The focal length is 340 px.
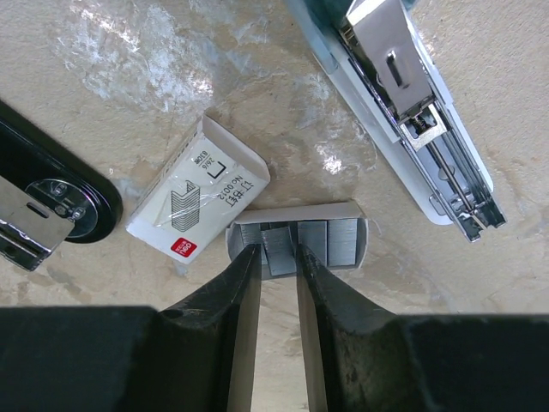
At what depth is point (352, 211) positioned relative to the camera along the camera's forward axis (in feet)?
0.488

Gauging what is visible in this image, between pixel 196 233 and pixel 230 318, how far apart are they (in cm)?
7.2

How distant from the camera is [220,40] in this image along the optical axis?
113 mm

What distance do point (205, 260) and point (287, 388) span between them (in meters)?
0.130

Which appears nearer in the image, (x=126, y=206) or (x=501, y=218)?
(x=501, y=218)

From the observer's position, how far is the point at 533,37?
117 millimetres

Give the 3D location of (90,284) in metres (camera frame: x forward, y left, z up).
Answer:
(0.173, 0.098, -0.038)

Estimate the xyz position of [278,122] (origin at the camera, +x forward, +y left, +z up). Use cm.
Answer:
(13.0, 0.1, 3.4)

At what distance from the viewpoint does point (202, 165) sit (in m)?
0.119

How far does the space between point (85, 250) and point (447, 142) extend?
0.163m

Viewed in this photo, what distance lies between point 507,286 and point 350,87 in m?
0.150

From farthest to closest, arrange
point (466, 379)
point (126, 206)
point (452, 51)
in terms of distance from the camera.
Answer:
point (126, 206) > point (452, 51) > point (466, 379)

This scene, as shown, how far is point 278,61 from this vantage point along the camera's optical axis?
0.118 m

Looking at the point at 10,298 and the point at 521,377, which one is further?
the point at 10,298

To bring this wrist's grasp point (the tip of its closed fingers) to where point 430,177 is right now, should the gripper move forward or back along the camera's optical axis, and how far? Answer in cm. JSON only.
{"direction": "back", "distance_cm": 2.7}

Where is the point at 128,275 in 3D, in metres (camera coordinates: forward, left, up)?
(0.171, 0.078, -0.033)

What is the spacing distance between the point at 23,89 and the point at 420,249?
18.1 cm

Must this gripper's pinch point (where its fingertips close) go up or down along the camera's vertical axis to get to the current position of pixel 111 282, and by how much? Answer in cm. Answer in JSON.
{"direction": "down", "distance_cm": 1.9}

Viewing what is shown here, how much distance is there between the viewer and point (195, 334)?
0.044 m

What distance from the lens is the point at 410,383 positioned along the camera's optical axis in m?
0.029

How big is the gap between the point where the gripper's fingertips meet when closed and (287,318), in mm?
64

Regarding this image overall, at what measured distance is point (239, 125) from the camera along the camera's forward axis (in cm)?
13.0

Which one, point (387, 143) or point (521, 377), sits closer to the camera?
point (521, 377)

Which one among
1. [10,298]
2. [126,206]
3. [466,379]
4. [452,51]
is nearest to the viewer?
[466,379]

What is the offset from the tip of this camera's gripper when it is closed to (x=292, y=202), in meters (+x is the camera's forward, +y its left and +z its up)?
(0.001, -0.006, 0.022)

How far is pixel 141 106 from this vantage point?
0.124 meters
